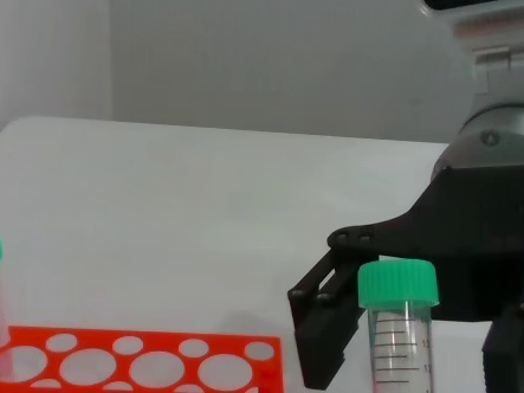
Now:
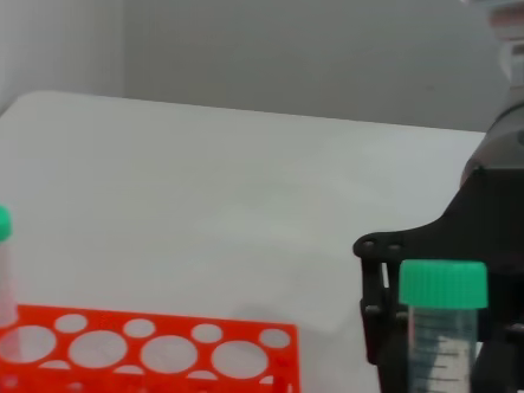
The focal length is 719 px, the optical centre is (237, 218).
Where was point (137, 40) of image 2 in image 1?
[124, 63]
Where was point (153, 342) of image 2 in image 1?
[141, 358]
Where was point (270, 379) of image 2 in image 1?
[255, 390]
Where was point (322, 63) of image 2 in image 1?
[306, 80]
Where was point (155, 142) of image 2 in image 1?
[143, 163]
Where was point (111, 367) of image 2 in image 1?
[101, 384]
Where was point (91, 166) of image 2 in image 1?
[80, 188]
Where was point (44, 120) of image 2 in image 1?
[33, 144]
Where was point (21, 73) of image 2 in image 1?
[10, 100]
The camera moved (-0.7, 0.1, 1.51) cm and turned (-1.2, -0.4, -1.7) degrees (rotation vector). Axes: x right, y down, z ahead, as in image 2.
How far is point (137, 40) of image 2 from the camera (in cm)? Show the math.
Same point in image 1: (124, 63)
Lens distortion: small
Without the rotation = (124, 63) rotated by (1.2, 0.4, 1.7) degrees = (133, 44)
Shift in x = 133 − 137 = -4 px, too small to triangulate
Depth by eye ≈ 114.0 cm
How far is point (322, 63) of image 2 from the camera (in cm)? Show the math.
Same point in image 1: (306, 80)
Lens distortion: small
Without the rotation = (306, 80) rotated by (1.2, 0.4, 1.7) degrees = (316, 66)
Shift in x = 316 − 322 = -6 px, too small to triangulate
Depth by eye ≈ 114.0 cm
